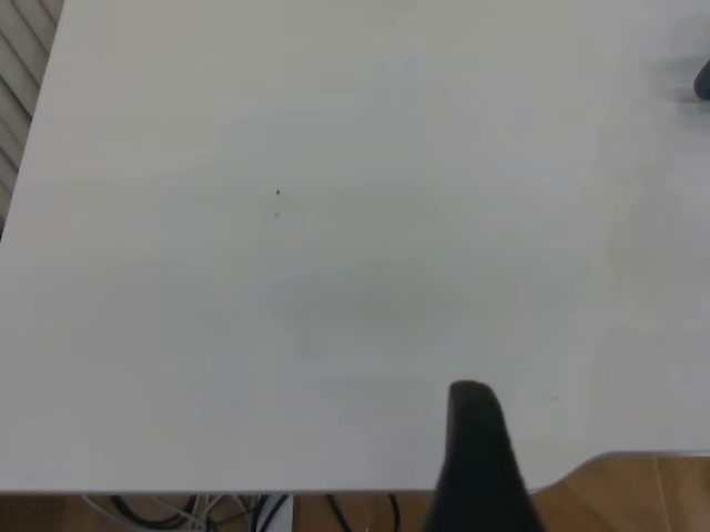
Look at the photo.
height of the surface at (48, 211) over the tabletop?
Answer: Approx. 0.000 metres.
